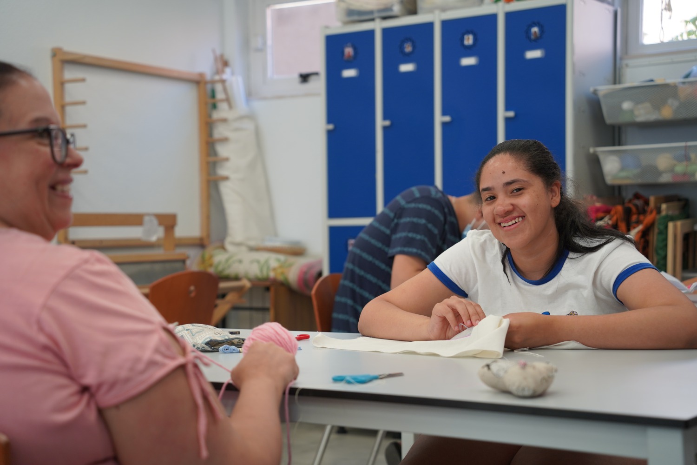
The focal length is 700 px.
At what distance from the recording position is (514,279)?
1.67m

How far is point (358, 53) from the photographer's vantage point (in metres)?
4.05

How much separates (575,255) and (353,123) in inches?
103

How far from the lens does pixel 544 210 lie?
165cm

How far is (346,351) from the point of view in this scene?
1409 mm

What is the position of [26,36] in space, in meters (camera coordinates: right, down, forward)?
(-1.72, -1.04, 3.75)

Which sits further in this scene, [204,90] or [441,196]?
[204,90]

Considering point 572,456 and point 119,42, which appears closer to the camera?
point 572,456

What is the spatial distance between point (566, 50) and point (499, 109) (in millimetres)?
432

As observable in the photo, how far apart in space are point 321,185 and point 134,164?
3.82 feet

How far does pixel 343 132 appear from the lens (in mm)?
4117

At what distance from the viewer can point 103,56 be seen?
4.20 metres

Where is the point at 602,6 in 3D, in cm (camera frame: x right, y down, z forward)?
(137, -122, 380)

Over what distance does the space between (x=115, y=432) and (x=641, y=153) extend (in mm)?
3185

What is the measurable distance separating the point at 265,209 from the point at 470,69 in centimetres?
179

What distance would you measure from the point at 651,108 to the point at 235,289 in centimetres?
230

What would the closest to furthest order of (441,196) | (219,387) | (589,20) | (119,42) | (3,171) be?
1. (3,171)
2. (219,387)
3. (441,196)
4. (589,20)
5. (119,42)

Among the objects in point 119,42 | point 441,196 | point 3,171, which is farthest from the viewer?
point 119,42

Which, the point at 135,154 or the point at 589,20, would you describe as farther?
the point at 135,154

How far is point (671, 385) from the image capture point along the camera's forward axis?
1.01m

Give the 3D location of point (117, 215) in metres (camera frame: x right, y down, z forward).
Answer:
(-1.21, -0.09, 3.70)

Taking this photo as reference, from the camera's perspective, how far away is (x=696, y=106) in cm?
330

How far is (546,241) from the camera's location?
1660 millimetres
